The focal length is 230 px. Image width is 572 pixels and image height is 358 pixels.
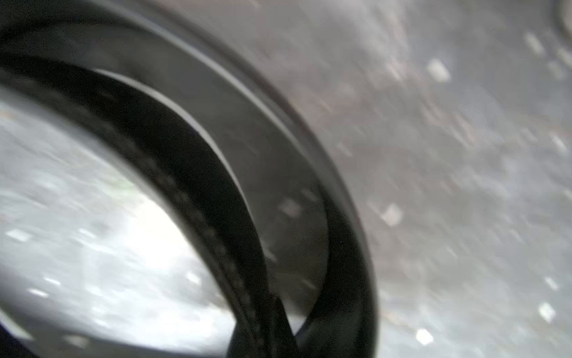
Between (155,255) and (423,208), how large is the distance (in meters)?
0.101

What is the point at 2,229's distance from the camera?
0.249ft

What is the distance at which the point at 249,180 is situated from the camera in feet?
0.260

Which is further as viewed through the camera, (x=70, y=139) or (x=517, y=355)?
(x=517, y=355)

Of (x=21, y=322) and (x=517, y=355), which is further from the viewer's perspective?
(x=517, y=355)

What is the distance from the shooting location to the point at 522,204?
0.089 meters

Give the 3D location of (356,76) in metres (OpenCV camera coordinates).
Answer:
(0.021, -0.028, 0.070)

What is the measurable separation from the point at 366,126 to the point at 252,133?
0.121 ft

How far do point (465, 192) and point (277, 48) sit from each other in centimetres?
7.9

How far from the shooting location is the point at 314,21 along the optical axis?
0.212 feet

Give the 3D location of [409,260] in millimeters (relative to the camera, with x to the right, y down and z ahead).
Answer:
(48, 30, 94)

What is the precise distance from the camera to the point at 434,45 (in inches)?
2.74

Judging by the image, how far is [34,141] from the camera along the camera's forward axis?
0.222ft

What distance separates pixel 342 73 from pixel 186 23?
47mm

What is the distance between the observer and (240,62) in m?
0.066

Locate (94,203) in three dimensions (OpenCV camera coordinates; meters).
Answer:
(-0.068, 0.008, 0.076)

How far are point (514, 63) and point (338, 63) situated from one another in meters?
0.052

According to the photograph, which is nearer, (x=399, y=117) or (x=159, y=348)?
(x=399, y=117)

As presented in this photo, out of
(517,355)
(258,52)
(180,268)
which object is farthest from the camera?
(517,355)

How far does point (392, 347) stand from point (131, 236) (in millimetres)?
121

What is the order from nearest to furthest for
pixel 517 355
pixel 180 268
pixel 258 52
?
pixel 258 52, pixel 180 268, pixel 517 355

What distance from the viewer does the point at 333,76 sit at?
7.0cm

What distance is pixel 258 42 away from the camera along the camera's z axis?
0.065 meters
